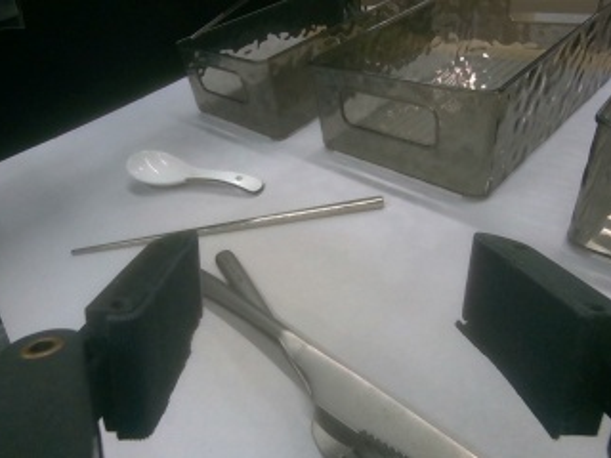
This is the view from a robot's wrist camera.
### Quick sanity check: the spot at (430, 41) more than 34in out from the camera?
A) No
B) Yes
A) No

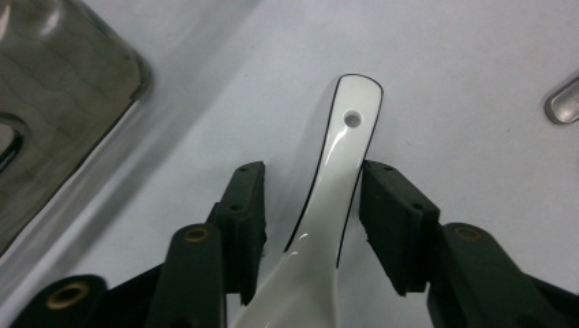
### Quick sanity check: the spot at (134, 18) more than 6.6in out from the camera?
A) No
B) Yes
A) No

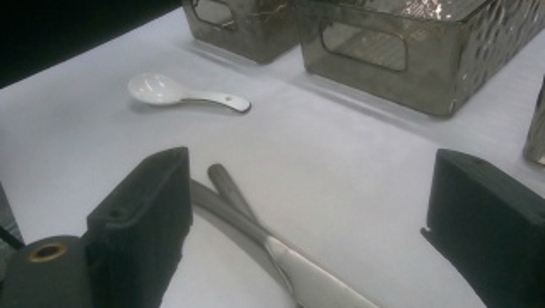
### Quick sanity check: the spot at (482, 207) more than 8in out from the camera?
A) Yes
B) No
B) No

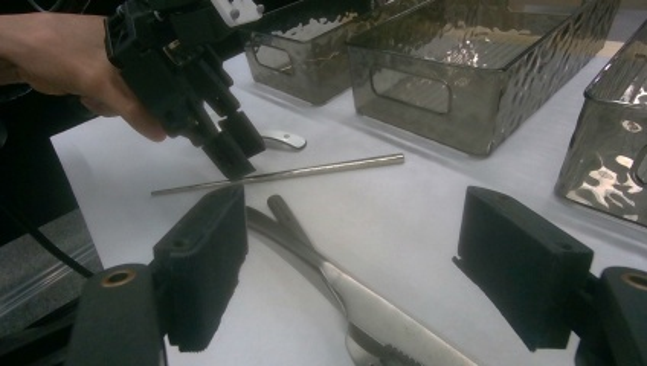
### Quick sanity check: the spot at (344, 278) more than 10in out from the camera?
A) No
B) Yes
A) No

